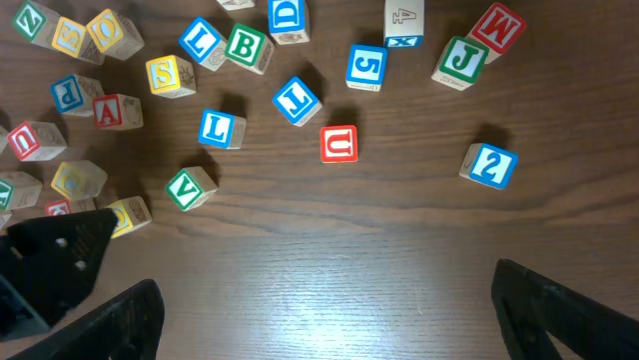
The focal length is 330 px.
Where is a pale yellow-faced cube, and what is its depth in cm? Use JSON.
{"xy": [130, 209], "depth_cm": 31.5}
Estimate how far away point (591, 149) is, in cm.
26.9
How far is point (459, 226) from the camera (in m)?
0.292
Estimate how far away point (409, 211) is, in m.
0.297
